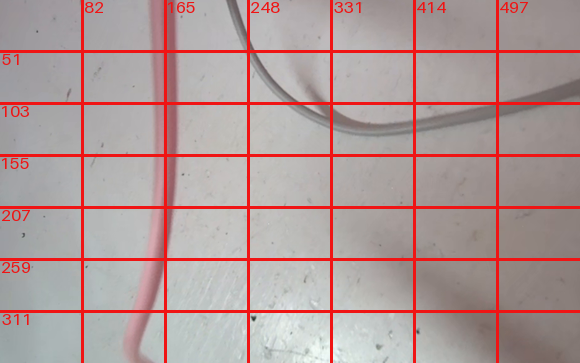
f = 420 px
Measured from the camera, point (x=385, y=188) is six inches away.
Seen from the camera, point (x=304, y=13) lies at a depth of seven inches.
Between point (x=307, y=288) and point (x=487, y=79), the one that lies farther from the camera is point (x=307, y=288).
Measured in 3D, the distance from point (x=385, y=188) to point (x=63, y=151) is nine inches.
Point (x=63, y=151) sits eleven inches from the camera.
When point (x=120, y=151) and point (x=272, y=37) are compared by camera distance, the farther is point (x=120, y=151).
